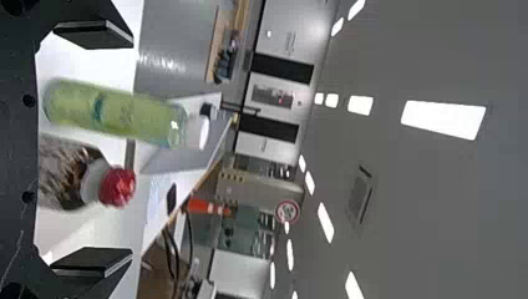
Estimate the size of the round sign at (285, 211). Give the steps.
Physical span ≈ 43.7 cm
Edges: (275, 211), (299, 211)
Apparent span = 299 - 275 = 24 px
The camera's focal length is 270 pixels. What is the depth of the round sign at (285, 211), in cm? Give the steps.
Depth = focal length × physical span / apparent span = 270 × 43.7 / 24 = 491.6 cm
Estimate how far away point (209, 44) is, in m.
4.206
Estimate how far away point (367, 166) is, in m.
4.269
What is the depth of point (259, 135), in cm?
1142.3
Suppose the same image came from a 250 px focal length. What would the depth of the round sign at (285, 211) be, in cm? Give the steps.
Depth = focal length × physical span / apparent span = 250 × 43.7 / 24 = 455.2 cm
